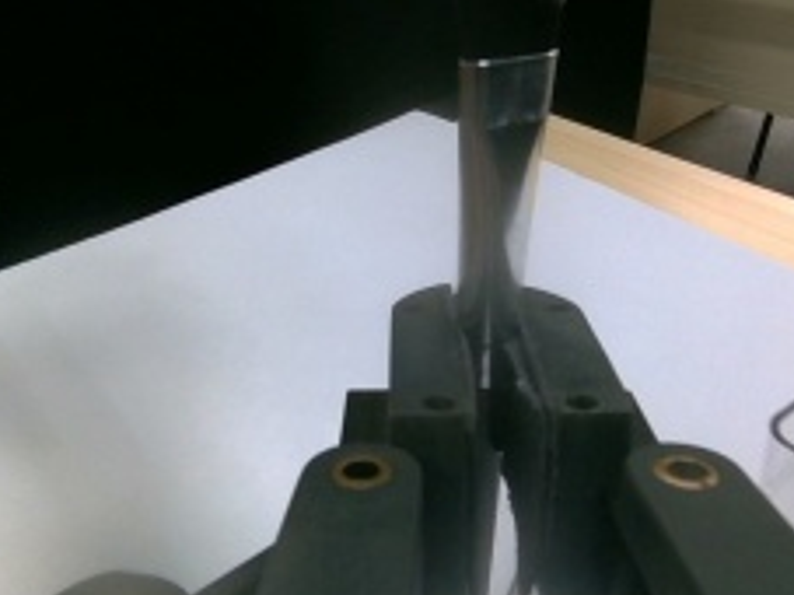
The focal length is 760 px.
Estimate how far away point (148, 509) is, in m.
0.321
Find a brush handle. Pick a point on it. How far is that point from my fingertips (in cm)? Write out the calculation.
Where the fingertips would meet: pixel (475, 347), depth ≈ 11.2 cm
Brush handle: pixel (505, 85), depth ≈ 8.5 cm
Ahead = object depth - fingertip depth = 8.5 - 11.2 = -2.7 cm
Right of the fingertips ≈ 0.1 cm
Down from the fingertips ≈ -3.1 cm
Total distance = √(ahead² + right² + down²) = √((-2.7)² + 0.1² + (-3.1)²) = 4.1 cm
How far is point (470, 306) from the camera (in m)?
0.101
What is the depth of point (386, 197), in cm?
52.4
